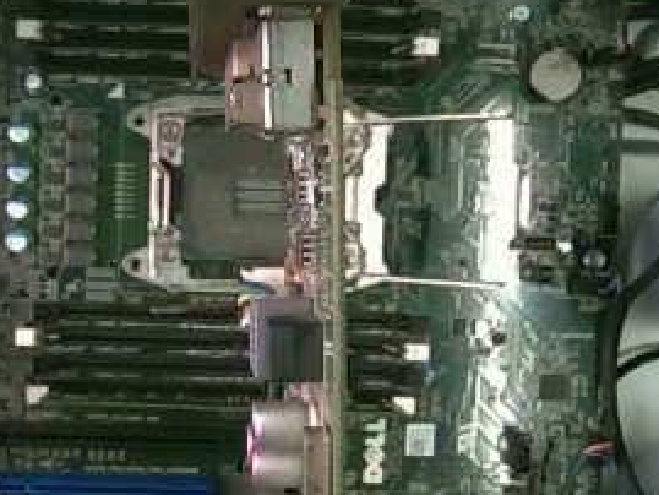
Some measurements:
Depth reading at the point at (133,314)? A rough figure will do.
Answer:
It's 37 centimetres away.
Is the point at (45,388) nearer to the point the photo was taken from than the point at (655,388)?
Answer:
yes
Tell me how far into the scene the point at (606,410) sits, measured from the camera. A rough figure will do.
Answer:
Looks like 39 centimetres.
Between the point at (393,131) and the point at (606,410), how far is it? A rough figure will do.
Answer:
Somewhere around 14 centimetres.
